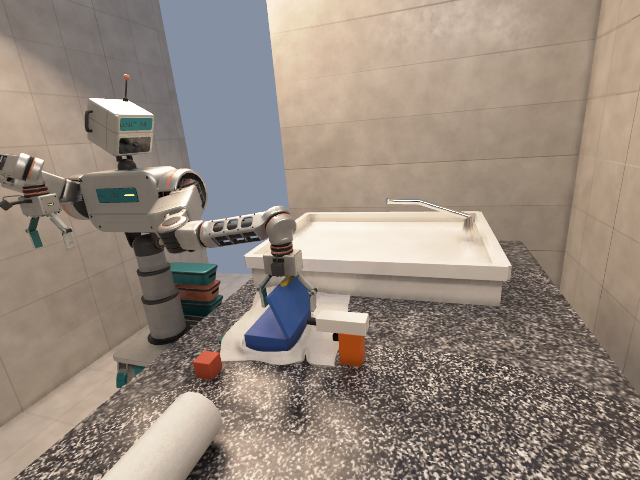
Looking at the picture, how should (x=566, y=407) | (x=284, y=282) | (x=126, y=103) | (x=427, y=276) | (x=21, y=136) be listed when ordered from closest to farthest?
(x=566, y=407) < (x=284, y=282) < (x=427, y=276) < (x=126, y=103) < (x=21, y=136)

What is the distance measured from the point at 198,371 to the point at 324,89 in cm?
199.4

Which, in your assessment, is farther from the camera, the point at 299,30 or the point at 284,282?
the point at 299,30

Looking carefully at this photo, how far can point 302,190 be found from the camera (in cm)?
256.1

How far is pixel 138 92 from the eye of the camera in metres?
2.75

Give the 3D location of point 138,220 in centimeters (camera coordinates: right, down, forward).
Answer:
(-74.0, -7.9, 137.4)

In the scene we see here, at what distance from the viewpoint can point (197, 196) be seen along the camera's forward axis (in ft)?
4.23

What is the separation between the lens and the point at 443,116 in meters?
2.12

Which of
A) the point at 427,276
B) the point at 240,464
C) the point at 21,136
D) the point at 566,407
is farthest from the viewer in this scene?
the point at 21,136

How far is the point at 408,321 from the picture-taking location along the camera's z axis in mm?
1058

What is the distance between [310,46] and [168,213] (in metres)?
1.70

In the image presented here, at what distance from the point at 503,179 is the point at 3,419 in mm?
3278

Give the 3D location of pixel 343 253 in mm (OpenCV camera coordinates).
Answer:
(98, 56, 1408)

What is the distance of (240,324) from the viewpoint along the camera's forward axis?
3.567ft

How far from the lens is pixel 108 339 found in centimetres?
253.3

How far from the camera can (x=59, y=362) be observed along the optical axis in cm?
219.9

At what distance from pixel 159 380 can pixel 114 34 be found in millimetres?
2763

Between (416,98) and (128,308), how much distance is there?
2.64 meters

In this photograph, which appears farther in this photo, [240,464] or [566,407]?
[566,407]

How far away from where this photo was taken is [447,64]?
2.03 meters

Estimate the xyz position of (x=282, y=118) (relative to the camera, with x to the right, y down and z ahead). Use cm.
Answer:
(-27.1, -87.9, 243.7)

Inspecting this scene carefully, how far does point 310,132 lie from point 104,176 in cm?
141.6
